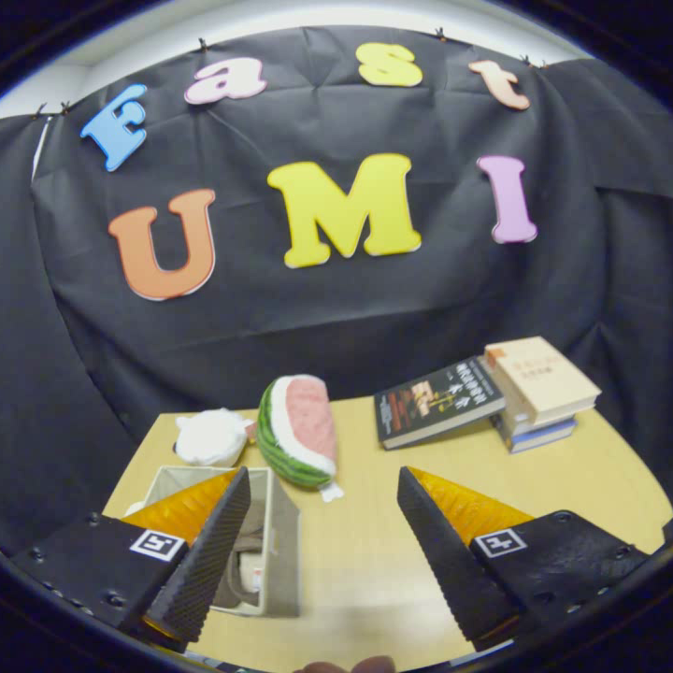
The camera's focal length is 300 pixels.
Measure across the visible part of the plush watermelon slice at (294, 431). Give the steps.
Actual span: about 14.2 cm
Opposite edges: (257, 431), (334, 431)
Span in the image = 334 - 257 = 77 px
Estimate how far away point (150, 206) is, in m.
0.63
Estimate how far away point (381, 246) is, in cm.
72.0
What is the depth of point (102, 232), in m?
0.64
